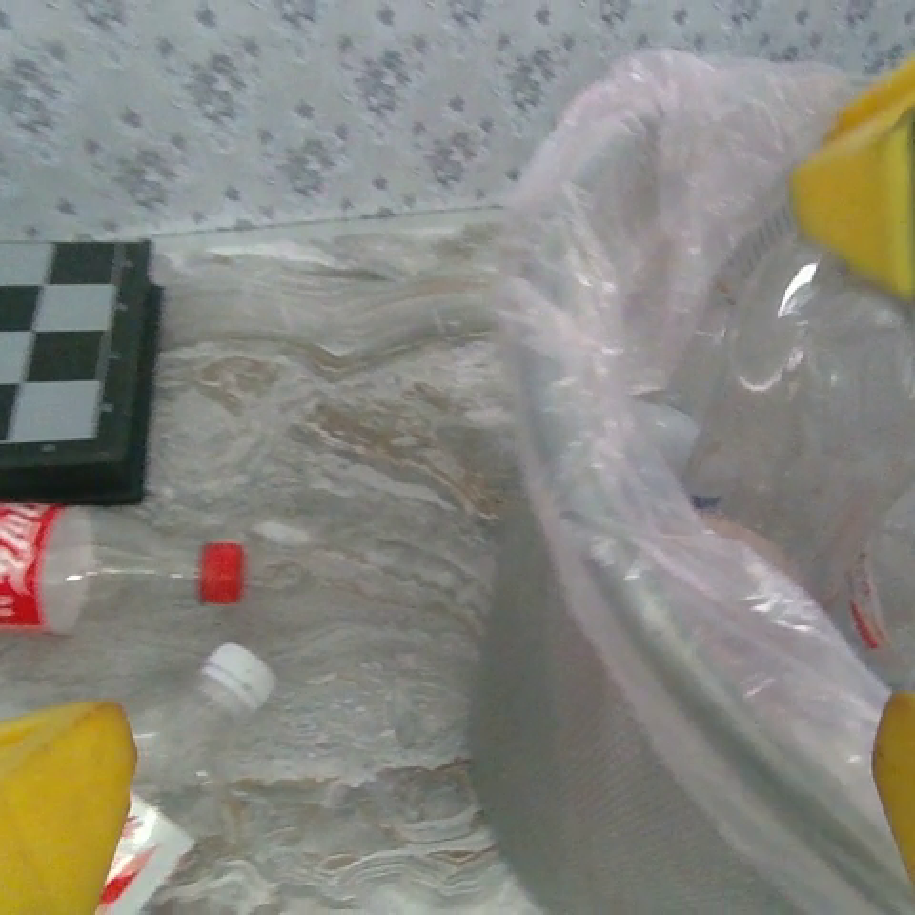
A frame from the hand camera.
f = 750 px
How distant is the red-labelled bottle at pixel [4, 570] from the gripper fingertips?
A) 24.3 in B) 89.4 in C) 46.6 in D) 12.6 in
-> D) 12.6 in
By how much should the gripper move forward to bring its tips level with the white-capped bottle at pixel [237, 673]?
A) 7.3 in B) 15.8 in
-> A) 7.3 in
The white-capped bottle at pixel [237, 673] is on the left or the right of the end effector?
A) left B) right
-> A) left
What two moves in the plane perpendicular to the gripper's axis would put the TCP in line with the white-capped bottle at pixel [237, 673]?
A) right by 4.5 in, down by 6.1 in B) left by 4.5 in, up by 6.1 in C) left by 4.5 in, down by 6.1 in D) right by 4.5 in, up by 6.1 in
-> C) left by 4.5 in, down by 6.1 in
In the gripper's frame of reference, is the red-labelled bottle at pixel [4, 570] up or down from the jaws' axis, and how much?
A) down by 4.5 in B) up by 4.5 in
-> A) down by 4.5 in
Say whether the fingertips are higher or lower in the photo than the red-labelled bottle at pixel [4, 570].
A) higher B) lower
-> B) lower
